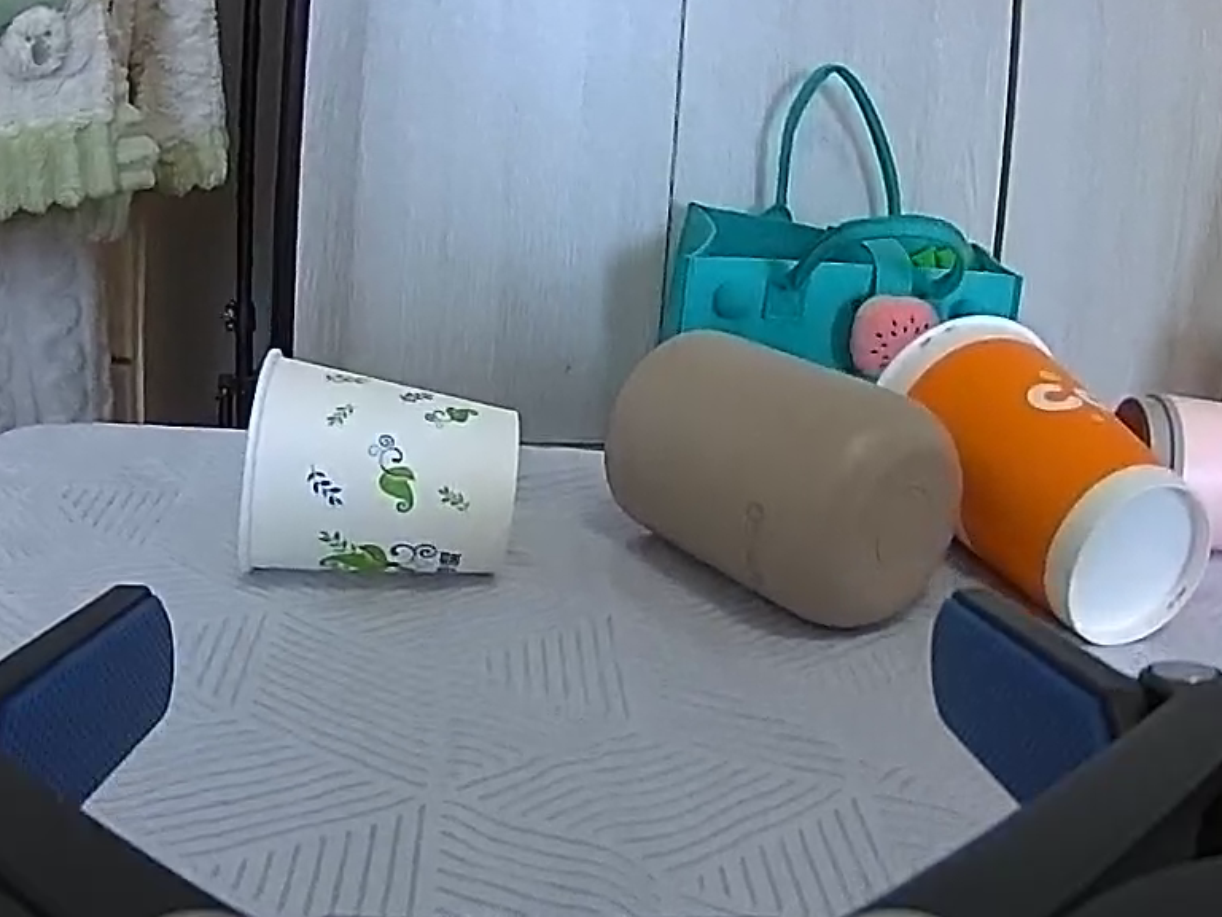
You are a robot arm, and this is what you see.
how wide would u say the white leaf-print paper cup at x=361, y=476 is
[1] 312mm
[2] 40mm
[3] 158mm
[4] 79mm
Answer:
[4] 79mm
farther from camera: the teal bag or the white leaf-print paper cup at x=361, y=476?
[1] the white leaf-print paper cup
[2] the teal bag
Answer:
[2] the teal bag
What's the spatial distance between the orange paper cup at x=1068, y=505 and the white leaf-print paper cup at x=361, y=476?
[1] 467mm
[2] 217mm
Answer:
[2] 217mm
